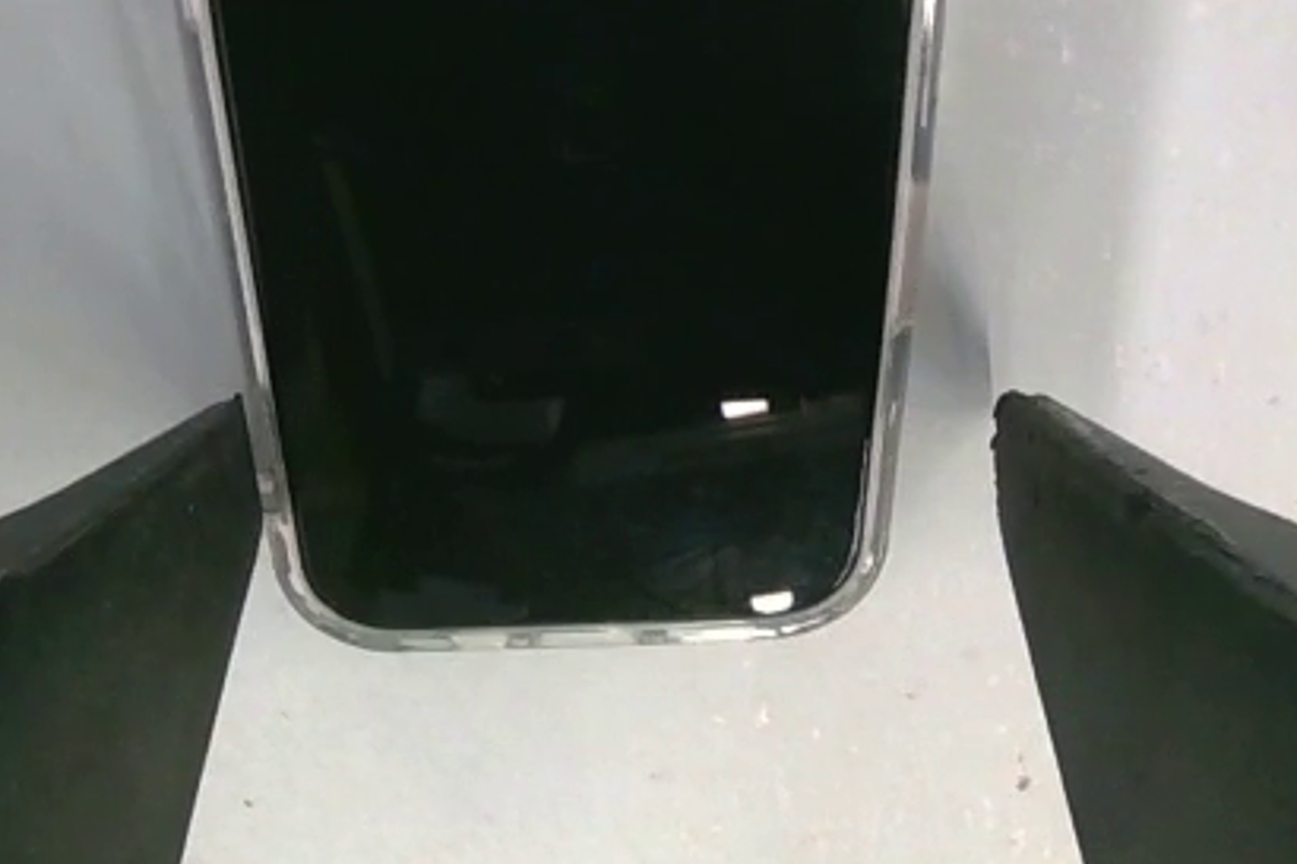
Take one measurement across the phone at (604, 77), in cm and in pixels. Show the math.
Actual span ~ 7.5 cm
Edge pixels: (200, 77), (934, 77)
Apparent span = 934 - 200 = 734 px
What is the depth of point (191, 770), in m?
0.126
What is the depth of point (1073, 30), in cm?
13.4
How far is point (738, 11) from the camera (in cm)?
12.1
